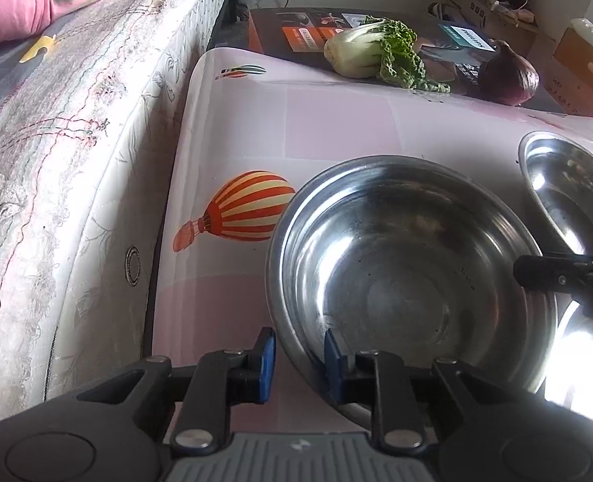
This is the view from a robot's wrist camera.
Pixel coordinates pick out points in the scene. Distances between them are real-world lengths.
Please determine how far apart point (218, 341) and point (291, 153) are. 16.1 cm
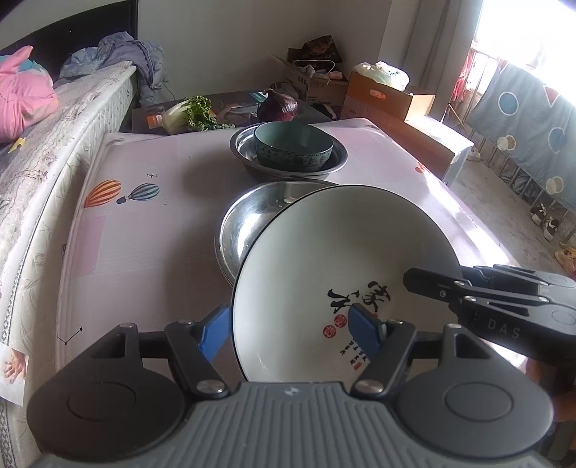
Please determine how far apart point (498, 184) and point (88, 292) are. 248.0 cm
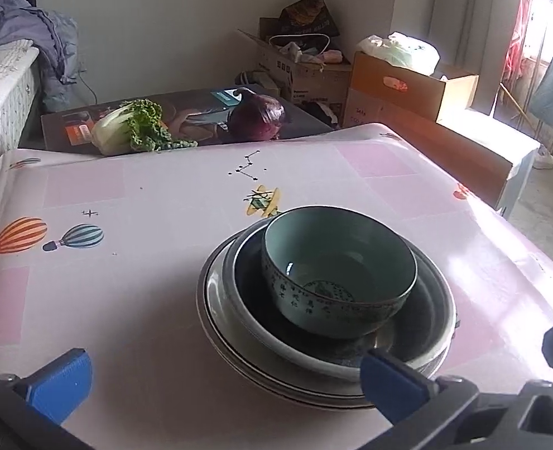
Please determine how far apart point (308, 50) and point (34, 345) are. 166.1 cm
